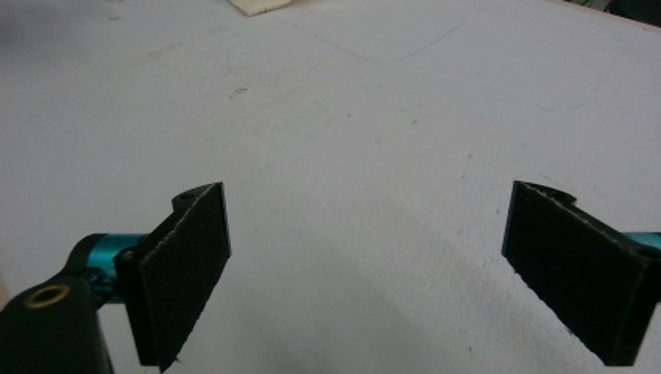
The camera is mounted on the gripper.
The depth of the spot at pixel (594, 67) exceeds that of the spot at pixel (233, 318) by 13.8 centimeters.
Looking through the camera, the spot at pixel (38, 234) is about 16.7 centimeters away.
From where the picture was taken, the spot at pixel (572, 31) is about 32.0 centimeters away.
